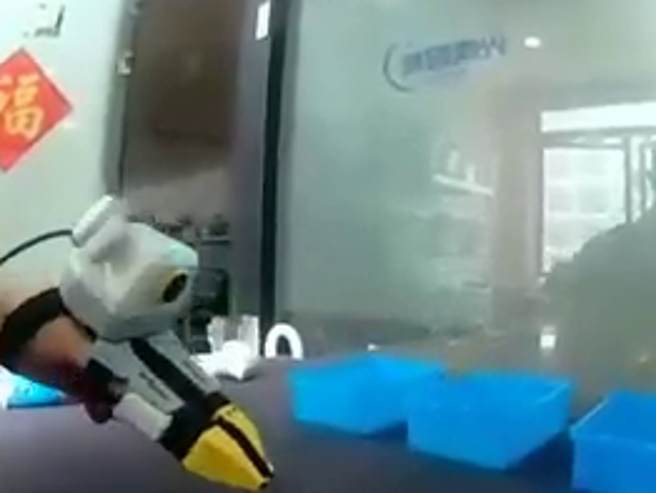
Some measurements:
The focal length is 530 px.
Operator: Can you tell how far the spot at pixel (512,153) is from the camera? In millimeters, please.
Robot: About 746 millimeters.
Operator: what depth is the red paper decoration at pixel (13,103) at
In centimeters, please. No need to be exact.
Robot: About 158 centimeters.
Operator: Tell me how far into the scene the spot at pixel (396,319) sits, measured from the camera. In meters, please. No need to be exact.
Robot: About 0.90 meters.
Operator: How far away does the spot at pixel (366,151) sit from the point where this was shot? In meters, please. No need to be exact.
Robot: About 0.95 meters.
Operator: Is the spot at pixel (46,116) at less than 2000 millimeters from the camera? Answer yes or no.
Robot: Yes.
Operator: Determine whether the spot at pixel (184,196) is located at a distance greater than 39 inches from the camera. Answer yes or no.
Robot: Yes.
